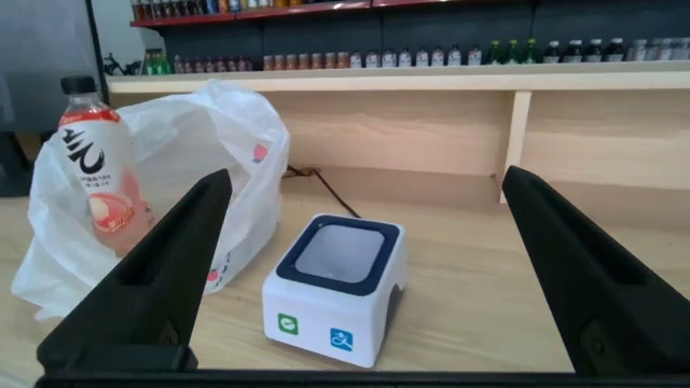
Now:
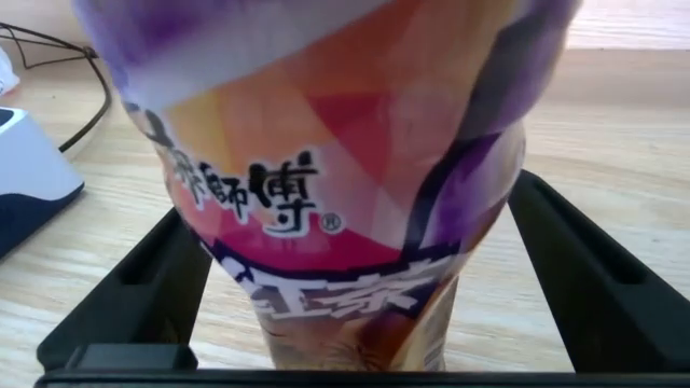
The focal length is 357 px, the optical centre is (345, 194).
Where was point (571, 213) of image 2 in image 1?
on the gripper
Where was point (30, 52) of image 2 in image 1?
hidden
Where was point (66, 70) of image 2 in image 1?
[296, 186]
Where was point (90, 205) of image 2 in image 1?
[419, 298]
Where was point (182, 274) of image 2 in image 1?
on the gripper
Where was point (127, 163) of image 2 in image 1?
[419, 266]
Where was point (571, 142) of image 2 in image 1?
out of view
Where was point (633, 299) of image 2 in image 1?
on the gripper
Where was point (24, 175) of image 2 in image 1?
[400, 271]
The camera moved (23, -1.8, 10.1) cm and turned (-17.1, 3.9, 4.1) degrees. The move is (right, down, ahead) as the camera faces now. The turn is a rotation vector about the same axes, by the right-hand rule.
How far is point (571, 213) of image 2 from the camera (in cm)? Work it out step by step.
Match in image 1: it moves with the camera, so can't triangulate
Estimated depth ≈ 9.5 cm
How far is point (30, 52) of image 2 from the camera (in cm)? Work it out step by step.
Match in image 1: hidden, so can't triangulate
Estimated depth ≈ 51.2 cm
